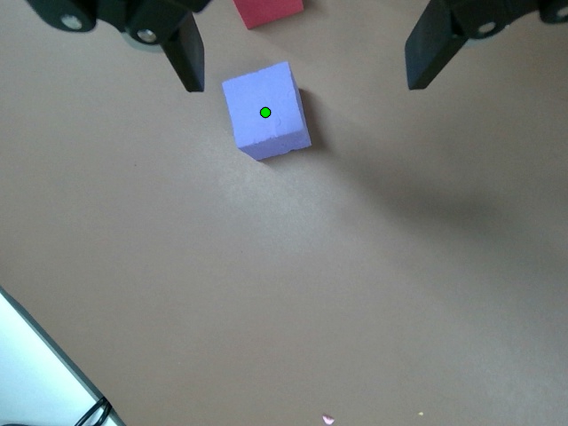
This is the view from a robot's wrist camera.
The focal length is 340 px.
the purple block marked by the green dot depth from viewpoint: 28.4 centimetres.
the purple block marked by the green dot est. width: 6.1 centimetres.
